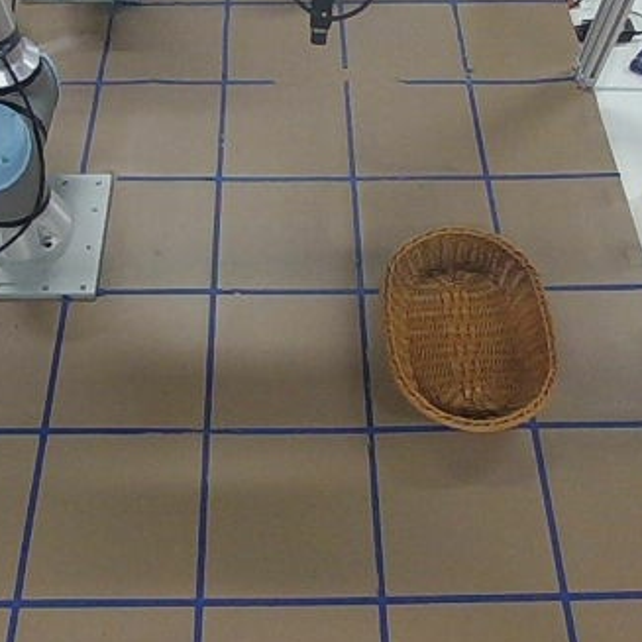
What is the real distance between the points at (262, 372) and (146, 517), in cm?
27.4
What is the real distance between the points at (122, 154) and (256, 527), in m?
0.726
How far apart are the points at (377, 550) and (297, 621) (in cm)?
14.1
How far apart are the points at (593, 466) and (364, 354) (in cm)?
36.6
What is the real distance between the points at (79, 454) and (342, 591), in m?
0.420
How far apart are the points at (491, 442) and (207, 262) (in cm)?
53.8
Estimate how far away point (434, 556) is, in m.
0.974
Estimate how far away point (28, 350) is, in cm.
113.2
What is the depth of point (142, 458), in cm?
104.4
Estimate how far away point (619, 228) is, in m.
1.238
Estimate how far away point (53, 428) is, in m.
1.066
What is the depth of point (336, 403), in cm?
108.3
